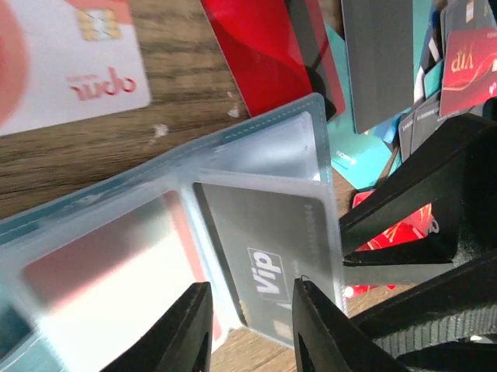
What lateral offset separates the black VIP credit card at <268, 235> from the gripper's fingertips? Measure in mm. No need to be exact.
Answer: 5 to the right
In gripper coordinates, how is the card holder at <97, 261> offset from the fingertips? Measure in mm. No need to be exact.
Answer: 52 to the left, 8 up, 9 forward
What's the move from fingertips to the red card at <470, 70>, per gripper axis? Measure in mm. No need to be exact.
Answer: 157 to the right, 58 up, 162 forward
Give the along-axis distance from the fingertip plane to the black VIP credit card at <268, 235>. Measure in mm. No need to be exact.
Answer: 16
For the hand to aim right at the black VIP credit card at <268, 235>, up or down according to its camera?
Answer: up
